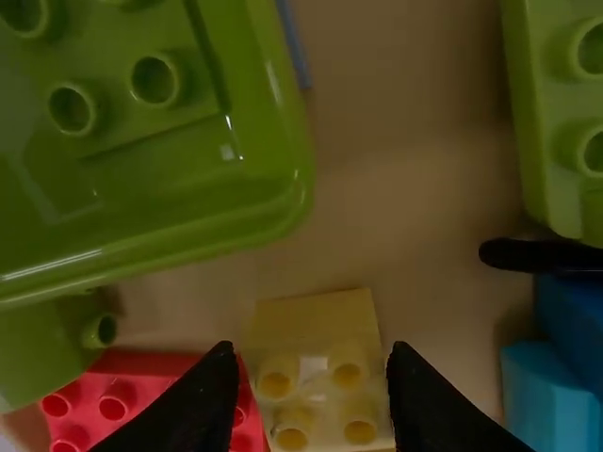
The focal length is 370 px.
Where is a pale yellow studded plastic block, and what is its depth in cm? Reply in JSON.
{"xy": [316, 321], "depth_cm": 8.7}
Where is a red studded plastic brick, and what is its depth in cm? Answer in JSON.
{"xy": [128, 376], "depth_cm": 9.8}
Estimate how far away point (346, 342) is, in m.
0.081
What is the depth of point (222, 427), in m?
0.081
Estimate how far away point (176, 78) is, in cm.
6.2
